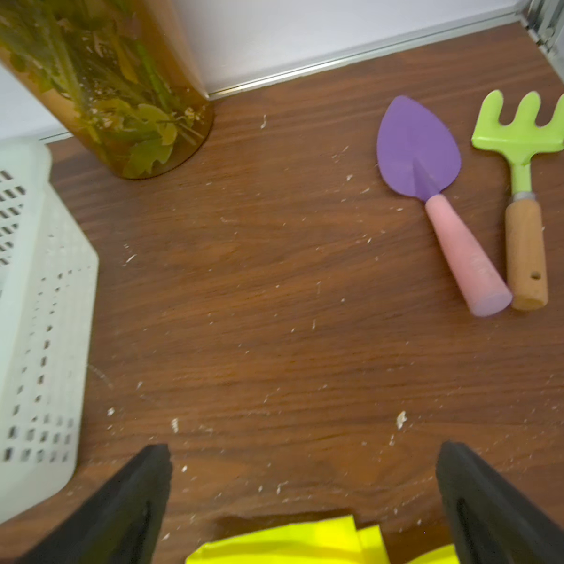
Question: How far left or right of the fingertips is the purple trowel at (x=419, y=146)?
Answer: Right by 12.0 centimetres.

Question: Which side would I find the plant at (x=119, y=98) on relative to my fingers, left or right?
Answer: Left.

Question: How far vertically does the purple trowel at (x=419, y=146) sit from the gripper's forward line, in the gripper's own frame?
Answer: Up by 6.2 centimetres.

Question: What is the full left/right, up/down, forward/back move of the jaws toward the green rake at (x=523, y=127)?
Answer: Right by 19.7 centimetres / up by 7.8 centimetres / forward by 23.7 centimetres.

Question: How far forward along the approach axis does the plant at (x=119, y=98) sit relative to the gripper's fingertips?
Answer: 26.1 centimetres.

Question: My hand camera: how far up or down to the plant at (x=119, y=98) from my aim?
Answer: Up by 10.0 centimetres.

